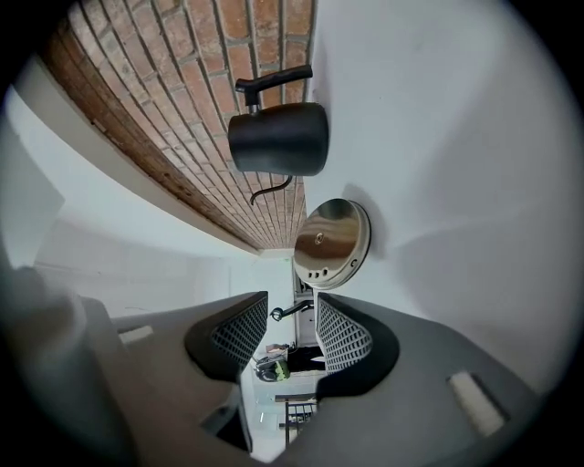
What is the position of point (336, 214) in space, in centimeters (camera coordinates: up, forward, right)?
(1.4, 12.9, 4.3)

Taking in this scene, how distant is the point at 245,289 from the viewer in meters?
2.730

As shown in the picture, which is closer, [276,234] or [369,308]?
[369,308]

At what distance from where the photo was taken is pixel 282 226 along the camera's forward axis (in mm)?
1313

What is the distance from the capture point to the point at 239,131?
0.558 feet

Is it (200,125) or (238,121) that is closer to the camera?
(238,121)

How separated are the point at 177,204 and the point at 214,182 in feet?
0.901

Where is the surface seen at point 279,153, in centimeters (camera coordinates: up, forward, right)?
(11.2, 18.9, -1.8)

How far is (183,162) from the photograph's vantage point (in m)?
0.436

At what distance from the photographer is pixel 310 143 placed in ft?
0.576

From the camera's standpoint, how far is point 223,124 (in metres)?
0.321

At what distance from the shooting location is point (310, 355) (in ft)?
7.486

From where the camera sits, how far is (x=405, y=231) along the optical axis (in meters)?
0.066

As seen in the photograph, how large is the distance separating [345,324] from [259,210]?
92.0 centimetres

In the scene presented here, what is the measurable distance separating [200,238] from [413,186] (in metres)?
1.368

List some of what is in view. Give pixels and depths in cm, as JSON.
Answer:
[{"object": "lid", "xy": [331, 242], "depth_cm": 12.5}]

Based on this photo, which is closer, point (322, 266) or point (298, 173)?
point (322, 266)

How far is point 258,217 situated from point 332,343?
1047 millimetres
